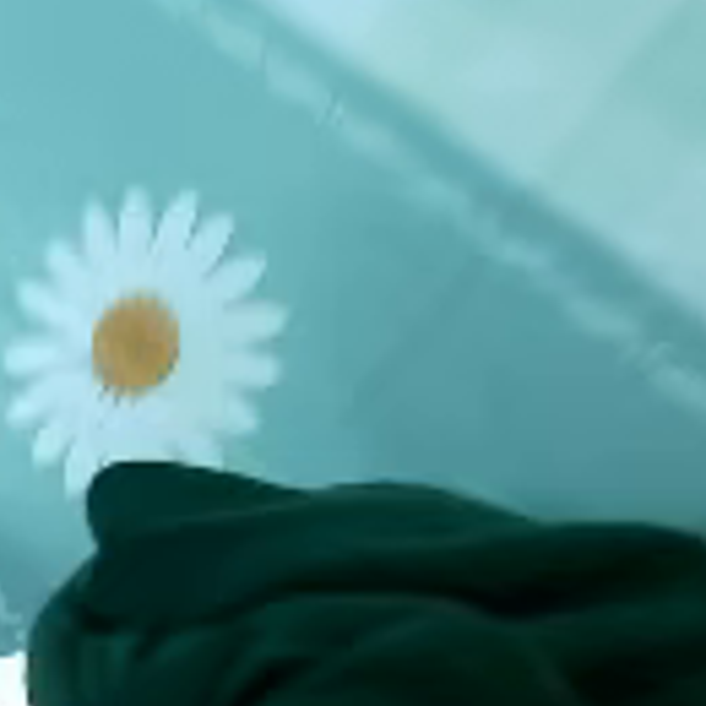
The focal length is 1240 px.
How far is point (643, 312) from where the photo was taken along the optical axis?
0.387 metres

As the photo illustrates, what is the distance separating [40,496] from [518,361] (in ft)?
0.618

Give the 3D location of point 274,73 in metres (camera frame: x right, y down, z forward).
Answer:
(-0.028, -0.097, 0.449)

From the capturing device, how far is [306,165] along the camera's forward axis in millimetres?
439

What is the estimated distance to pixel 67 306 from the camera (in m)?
0.471

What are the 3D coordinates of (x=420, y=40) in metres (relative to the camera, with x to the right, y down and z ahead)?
(0.021, -0.101, 0.429)

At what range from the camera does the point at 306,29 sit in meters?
0.447

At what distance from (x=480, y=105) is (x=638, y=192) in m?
0.059

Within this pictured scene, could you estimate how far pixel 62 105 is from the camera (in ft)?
1.591

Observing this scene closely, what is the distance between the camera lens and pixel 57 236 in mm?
477

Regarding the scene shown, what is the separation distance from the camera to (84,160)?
0.477 metres

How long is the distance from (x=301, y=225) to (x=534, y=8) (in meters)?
0.099

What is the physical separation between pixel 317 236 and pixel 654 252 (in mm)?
110

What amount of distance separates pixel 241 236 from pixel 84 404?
3.43 inches

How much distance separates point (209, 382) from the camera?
442 mm

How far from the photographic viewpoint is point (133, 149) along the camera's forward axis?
0.469 meters

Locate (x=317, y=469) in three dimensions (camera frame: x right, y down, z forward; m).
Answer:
(-0.012, 0.039, 0.419)

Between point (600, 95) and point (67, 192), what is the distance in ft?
0.650
